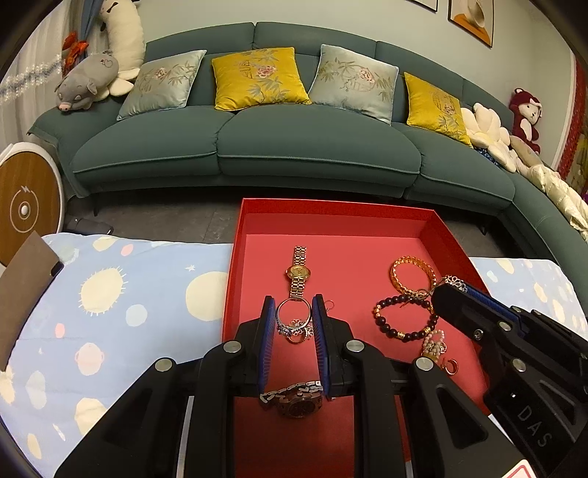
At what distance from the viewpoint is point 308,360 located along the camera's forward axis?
16.1 centimetres

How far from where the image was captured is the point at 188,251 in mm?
226

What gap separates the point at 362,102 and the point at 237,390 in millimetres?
1096

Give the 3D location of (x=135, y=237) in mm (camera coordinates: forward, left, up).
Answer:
(747, 635, 38)

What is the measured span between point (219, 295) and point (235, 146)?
55.9 centimetres

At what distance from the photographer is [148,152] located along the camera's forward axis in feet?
1.924

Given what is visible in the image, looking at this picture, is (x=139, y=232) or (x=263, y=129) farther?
(x=139, y=232)

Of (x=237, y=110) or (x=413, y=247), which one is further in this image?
(x=237, y=110)

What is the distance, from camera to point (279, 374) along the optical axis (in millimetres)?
151

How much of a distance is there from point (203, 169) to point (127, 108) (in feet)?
2.181

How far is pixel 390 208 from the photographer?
24.6cm

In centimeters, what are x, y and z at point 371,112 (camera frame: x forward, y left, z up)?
(86.5, -34.6, 61.0)

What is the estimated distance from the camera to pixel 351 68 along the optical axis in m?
0.794

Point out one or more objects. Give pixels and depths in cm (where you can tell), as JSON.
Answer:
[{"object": "blue patterned cloth", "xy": [110, 301], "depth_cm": 16.8}, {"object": "pearl strand", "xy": [434, 341]}, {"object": "green sofa", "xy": [294, 147], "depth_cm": 63.0}, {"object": "dark bead bracelet", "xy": [402, 317]}, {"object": "silver ring", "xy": [292, 317]}, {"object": "gold bangle", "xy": [411, 273]}]

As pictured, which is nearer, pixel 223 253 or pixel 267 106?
pixel 223 253

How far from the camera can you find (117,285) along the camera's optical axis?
18.2cm

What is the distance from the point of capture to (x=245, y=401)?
131mm

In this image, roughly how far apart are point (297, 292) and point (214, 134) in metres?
0.627
